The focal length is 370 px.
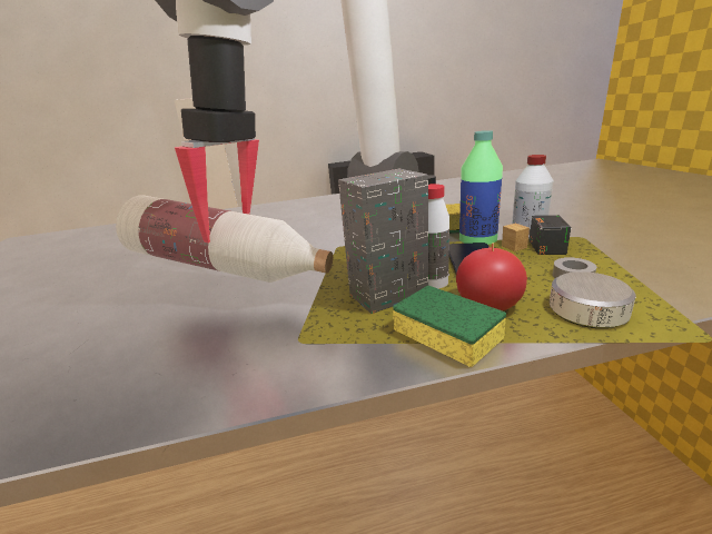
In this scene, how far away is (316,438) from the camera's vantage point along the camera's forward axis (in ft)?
4.545

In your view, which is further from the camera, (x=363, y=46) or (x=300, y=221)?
(x=300, y=221)

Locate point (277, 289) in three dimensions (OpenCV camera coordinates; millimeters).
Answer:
(-122, 36, 583)

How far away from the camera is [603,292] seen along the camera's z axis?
429 millimetres

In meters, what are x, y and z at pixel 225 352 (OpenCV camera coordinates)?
(-0.155, 0.101, 0.444)

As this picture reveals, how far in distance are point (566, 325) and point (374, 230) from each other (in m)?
0.250

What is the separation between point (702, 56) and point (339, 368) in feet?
4.047

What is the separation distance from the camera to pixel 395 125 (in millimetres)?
721

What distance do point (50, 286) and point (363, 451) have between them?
3.483 ft

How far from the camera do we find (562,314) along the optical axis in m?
0.442

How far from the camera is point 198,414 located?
356 mm

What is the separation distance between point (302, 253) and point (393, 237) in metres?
0.121

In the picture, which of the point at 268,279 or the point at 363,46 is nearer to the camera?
the point at 268,279

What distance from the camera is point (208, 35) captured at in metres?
0.401

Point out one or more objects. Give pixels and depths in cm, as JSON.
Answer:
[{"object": "can", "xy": [592, 299], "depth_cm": 41.6}, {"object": "sponge", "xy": [450, 324], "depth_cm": 39.7}, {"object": "block", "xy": [515, 237], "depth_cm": 62.9}, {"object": "box", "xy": [550, 235], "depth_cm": 60.3}]

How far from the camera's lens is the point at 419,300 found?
17.58 inches

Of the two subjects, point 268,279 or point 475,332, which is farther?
point 268,279

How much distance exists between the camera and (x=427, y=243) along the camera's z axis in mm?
497
